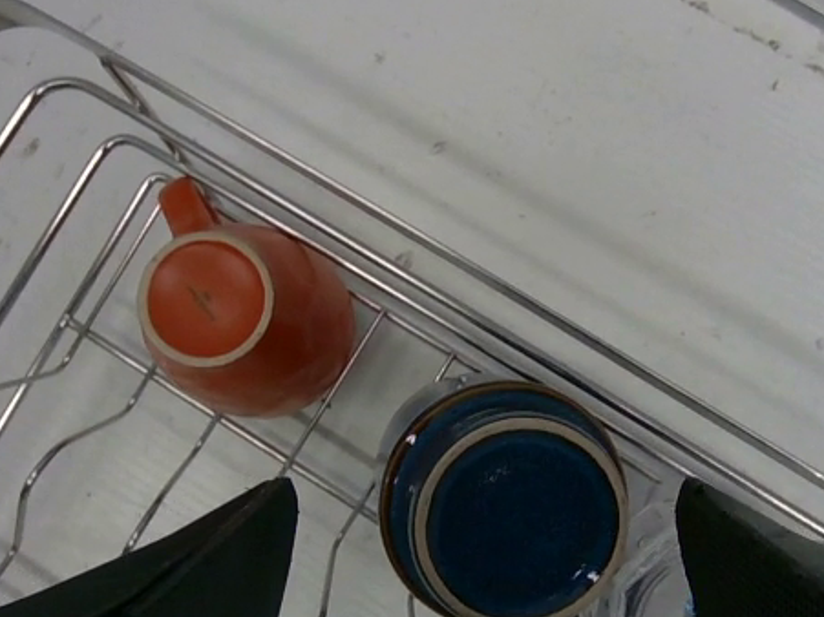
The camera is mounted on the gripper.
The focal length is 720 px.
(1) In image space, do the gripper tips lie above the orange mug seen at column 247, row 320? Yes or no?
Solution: no
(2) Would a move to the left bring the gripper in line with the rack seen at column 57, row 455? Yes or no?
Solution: yes
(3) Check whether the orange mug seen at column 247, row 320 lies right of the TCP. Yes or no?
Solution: no
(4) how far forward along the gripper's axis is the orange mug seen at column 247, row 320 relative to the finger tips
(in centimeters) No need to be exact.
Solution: 6 cm
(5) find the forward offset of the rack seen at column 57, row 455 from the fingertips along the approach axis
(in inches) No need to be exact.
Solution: 3 in
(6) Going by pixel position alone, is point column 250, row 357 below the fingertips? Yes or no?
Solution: no
